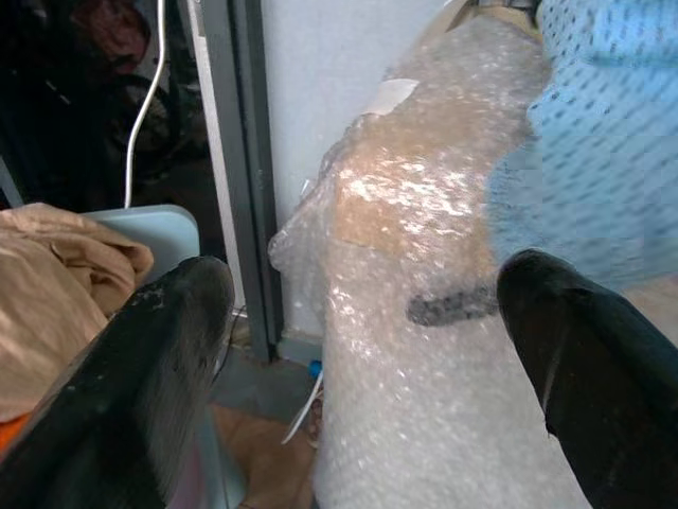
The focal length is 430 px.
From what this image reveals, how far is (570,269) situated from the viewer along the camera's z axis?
0.086 meters

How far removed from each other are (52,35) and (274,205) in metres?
0.597

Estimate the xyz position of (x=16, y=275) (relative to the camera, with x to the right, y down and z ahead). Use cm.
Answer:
(-27.2, 1.8, 35.5)

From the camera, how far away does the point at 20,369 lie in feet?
1.029

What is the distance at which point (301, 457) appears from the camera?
2.922 ft

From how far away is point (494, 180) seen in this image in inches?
6.88

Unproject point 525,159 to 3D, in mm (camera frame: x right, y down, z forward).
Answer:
(73, -37, 169)

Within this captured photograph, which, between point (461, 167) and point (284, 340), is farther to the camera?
point (284, 340)

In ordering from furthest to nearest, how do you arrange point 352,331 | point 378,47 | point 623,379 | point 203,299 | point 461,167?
point 378,47, point 352,331, point 461,167, point 203,299, point 623,379

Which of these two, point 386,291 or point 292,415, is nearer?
point 386,291

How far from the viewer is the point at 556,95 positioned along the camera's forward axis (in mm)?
163

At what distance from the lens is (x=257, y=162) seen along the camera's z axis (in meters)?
0.793

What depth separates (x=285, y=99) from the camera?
0.755m

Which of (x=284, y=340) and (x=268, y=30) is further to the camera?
(x=284, y=340)

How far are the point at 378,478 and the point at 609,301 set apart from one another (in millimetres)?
236

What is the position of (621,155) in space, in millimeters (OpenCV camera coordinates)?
(100, -35, 152)

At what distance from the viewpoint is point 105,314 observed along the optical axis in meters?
0.390

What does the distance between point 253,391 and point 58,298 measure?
0.686 metres

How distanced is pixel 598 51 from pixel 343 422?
0.234 meters

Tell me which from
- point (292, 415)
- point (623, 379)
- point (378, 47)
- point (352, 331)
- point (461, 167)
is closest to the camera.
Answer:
point (623, 379)

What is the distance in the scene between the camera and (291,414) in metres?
0.942

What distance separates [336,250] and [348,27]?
1.799ft

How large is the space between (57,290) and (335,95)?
519mm
